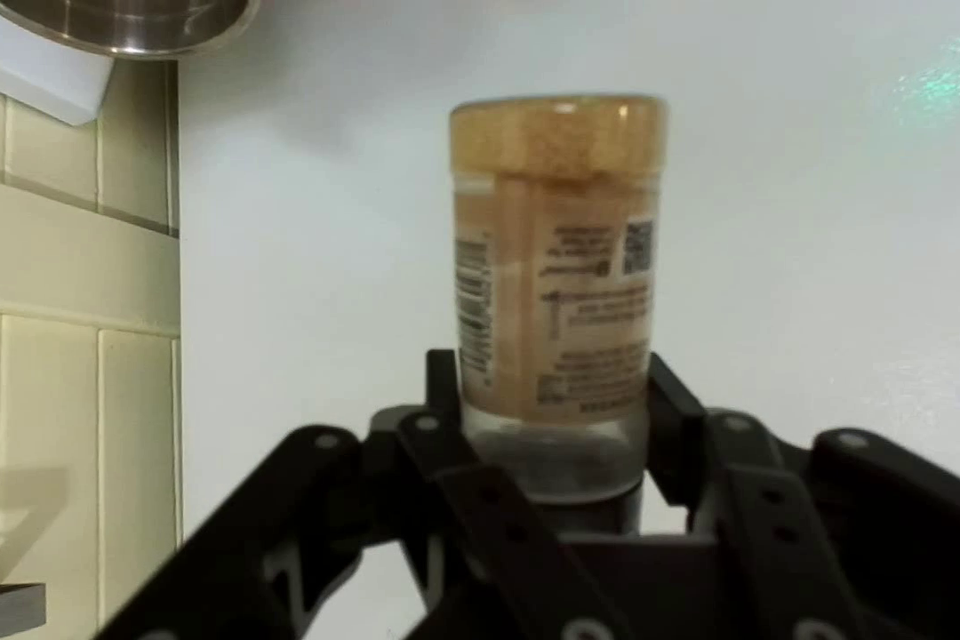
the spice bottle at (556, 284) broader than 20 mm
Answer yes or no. yes
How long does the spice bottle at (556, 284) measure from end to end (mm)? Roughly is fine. 80 mm
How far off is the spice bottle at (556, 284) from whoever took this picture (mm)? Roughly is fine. 124 mm
